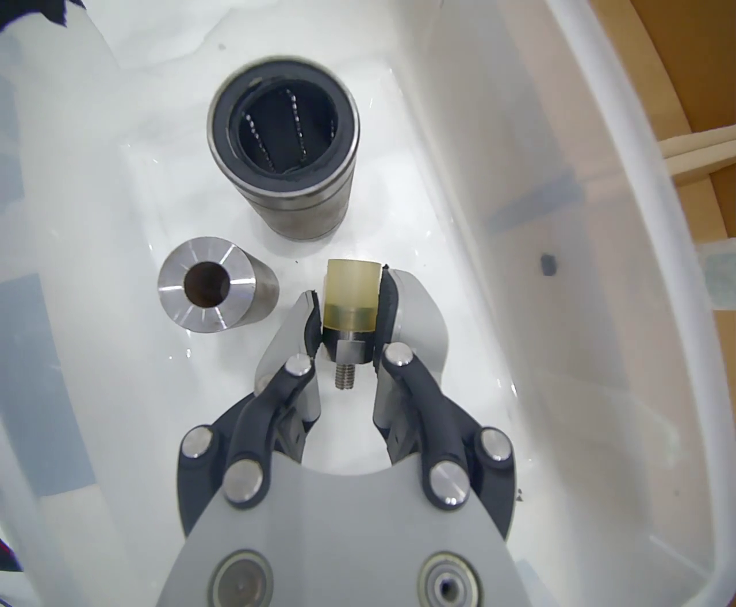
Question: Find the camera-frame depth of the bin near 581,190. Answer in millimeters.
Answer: about 94 millimeters

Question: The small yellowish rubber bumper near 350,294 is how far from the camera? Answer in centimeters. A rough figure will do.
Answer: about 11 centimeters

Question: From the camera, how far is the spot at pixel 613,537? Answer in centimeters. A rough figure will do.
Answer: about 13 centimeters

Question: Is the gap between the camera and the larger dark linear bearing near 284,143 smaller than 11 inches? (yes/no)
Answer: yes

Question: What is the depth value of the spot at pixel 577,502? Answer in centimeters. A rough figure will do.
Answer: about 14 centimeters

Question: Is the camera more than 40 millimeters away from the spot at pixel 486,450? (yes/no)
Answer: yes

